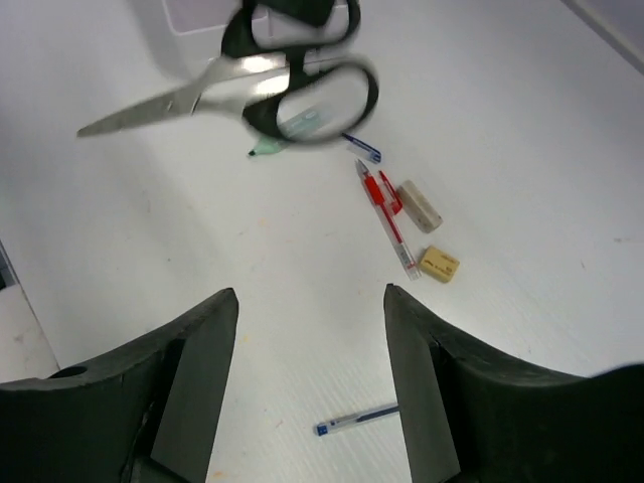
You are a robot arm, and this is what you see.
Operator: how far sideways is the black-handled metal scissors at (245, 57) from the tool tip
A: left: 2.3 cm
B: right: 2.3 cm
Robot: A
Operator: how far sideways is the small white plastic organiser box at (182, 29) from the tool tip
A: right: 13.4 cm
B: left: 13.4 cm
Robot: B
Operator: how far sideways is the blue pen at (374, 156) from the tool tip
A: right: 5.9 cm
B: left: 5.9 cm
Robot: A
Operator: How far is it, along the gripper's heading, from the fingertips to the small white plastic organiser box at (182, 29)?
A: 20.3 cm
B: 33.6 cm
Robot: B
Operator: How far should the end effector advance along its axis to be level with the blue pen at (374, 156)?
A: 16.0 cm
B: 25.2 cm
Robot: B
Operator: Report the distance the black-handled metal scissors at (245, 57) lies ahead of the fingertips along the gripper's heading.
A: 4.2 cm
B: 6.4 cm
Robot: B
